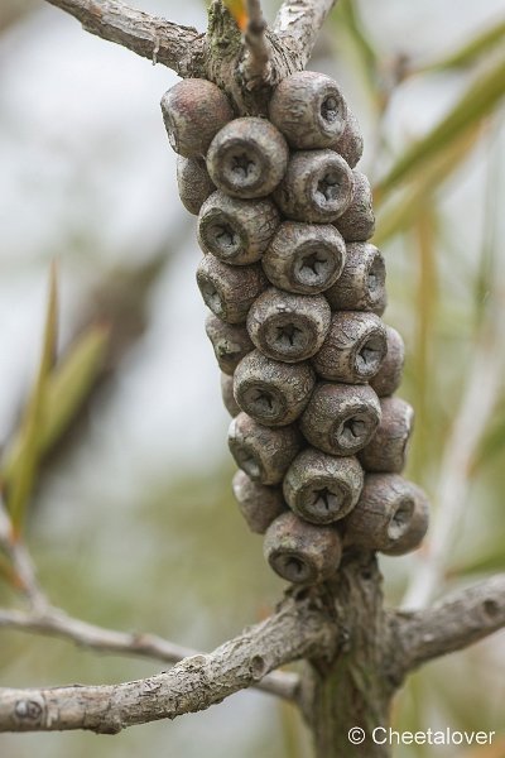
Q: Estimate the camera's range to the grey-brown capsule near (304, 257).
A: Roughly 13.5 centimetres.
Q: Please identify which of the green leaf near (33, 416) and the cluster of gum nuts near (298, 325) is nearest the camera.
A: The cluster of gum nuts.
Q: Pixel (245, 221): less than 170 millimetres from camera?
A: Yes.
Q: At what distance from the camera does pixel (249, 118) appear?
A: Roughly 13.3 centimetres.
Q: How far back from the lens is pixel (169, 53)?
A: Roughly 13.5 centimetres.
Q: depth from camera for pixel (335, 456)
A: Roughly 14.3 centimetres.
